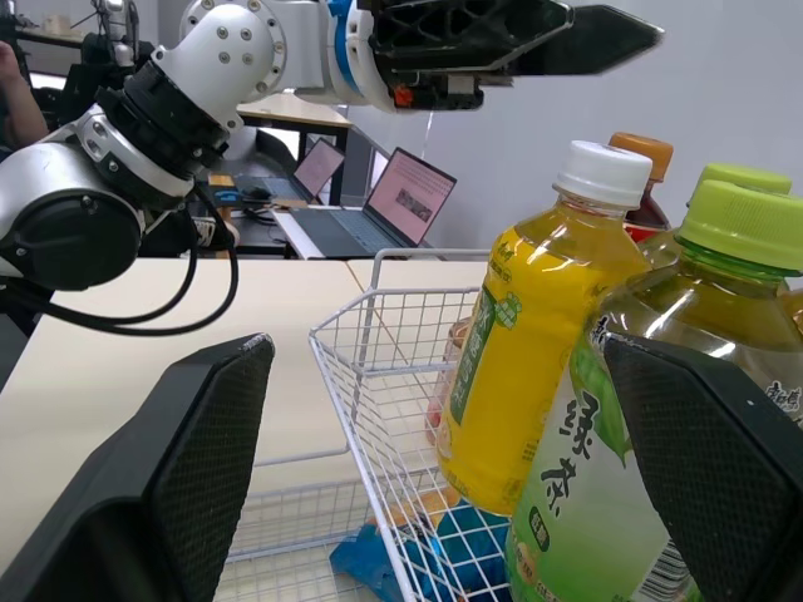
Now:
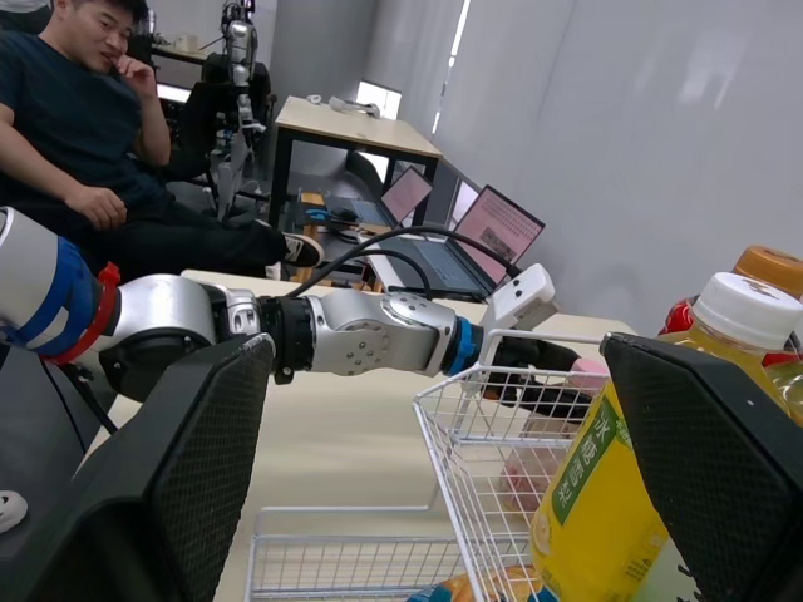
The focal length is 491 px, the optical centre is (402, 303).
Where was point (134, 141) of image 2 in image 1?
[5, 131]
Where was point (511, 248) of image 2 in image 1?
[426, 207]
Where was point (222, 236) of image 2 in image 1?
hidden
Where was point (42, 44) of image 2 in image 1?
out of view
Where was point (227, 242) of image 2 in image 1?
hidden
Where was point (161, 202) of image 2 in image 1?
hidden
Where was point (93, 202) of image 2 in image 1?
out of view
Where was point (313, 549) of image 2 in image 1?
hidden
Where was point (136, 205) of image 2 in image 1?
hidden
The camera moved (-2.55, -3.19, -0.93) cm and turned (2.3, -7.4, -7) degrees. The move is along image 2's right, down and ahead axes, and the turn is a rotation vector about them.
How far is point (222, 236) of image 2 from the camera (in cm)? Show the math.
In image 1: hidden, so can't triangulate
Depth by eye ≈ 119.5 cm
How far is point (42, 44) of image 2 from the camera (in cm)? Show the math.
In image 1: out of view, so can't triangulate
Depth by eye ≈ 104.7 cm
